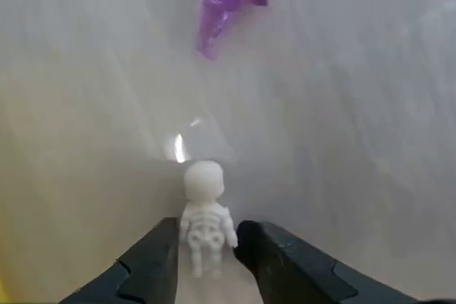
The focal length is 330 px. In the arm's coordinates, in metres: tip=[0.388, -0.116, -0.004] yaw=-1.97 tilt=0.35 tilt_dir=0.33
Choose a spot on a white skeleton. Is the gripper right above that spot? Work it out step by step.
White skeleton: pixel (205, 216)
Spot straight below the gripper: (224, 237)
Gap right in the image ≈ -0.005 m
Gap up in the image ≈ 0.009 m
Image right, in the arm's axes = (cos(yaw), sin(yaw)) = (cos(-1.97), sin(-1.97)) = (-0.389, -0.921)
Image up, in the arm's axes = (-sin(yaw), cos(yaw)) = (0.921, -0.389)
Move = gap right × image right + gap up × image up = -0.005 × (-0.389, -0.921) + 0.009 × (0.921, -0.389) = (0.010, 0.001) m
New position = tip + move = (0.388, -0.116) + (0.010, 0.001) = (0.398, -0.115) m
Distance to move = √(0.010² + 0.001²) = 0.010 m
Lined up (within 0.02 m)? 0.010 < 0.02, so yes
